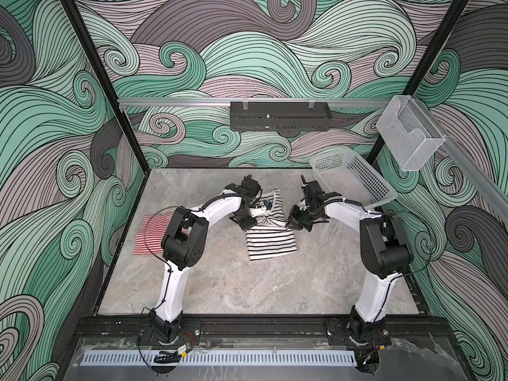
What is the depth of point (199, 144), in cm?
116.4
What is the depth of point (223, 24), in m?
0.780
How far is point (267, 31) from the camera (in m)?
0.781
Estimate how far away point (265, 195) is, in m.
1.126
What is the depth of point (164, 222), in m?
0.988
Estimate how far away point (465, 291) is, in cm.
71.4
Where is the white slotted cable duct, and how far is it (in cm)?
(137, 358), 70.8 cm
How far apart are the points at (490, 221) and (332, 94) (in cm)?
66.2
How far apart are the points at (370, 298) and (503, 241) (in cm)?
38.4
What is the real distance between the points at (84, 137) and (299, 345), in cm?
100.3
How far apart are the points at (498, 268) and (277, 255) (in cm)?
62.6
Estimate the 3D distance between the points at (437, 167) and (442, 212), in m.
0.160
